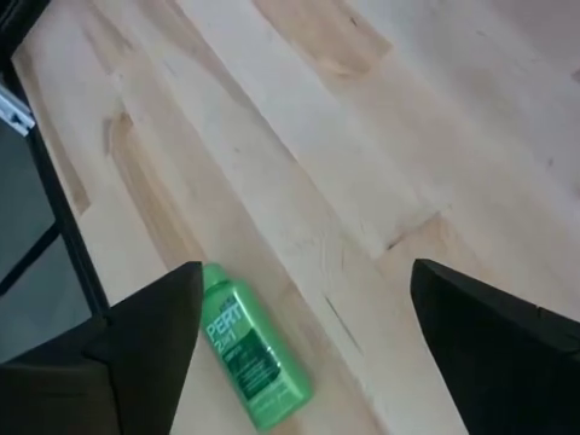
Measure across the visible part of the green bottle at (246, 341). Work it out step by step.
Actual span ≈ 3.3 cm
Opposite edges: (220, 356), (272, 328)
Span in the image = √((272 - 220)² + (356 - 328)²) = 59 px
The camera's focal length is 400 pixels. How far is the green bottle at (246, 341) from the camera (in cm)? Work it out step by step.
Depth = focal length × actual span / span in the image = 400 × 3.3 / 59 = 22.4 cm
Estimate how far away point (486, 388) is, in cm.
7.6
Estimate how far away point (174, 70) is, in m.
0.311
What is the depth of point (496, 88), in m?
0.202
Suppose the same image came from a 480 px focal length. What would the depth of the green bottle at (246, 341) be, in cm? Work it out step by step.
Depth = focal length × actual span / span in the image = 480 × 3.3 / 59 = 26.8 cm
